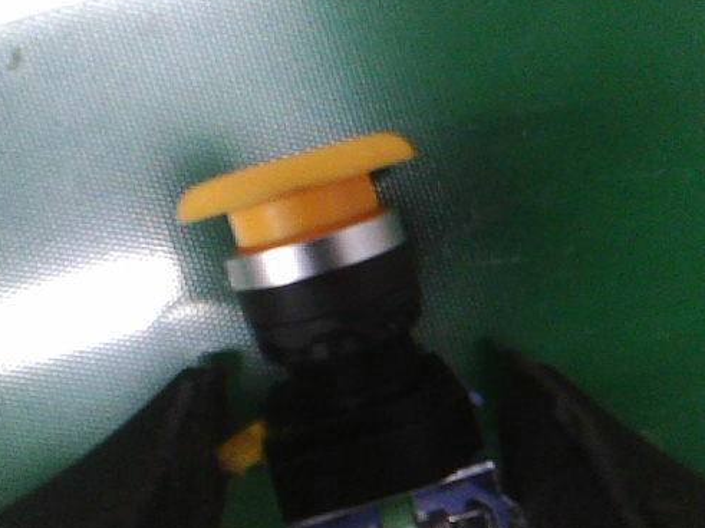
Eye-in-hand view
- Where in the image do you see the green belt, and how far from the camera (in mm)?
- (619, 155), 137 mm
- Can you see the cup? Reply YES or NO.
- NO.
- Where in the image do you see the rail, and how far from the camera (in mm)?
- I can't answer that: there isn't a rail in the photo.
